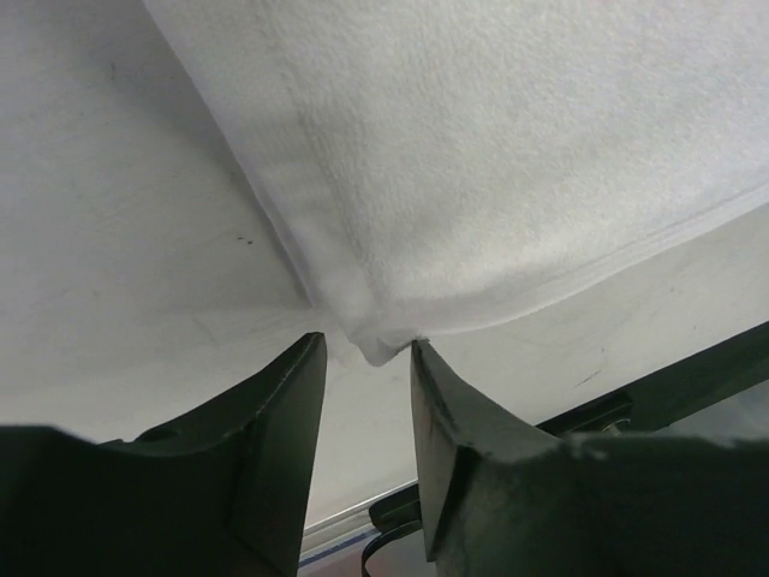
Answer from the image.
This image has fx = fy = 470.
Q1. Is the tool tip left of the towel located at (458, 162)? (yes/no)
A1. Yes

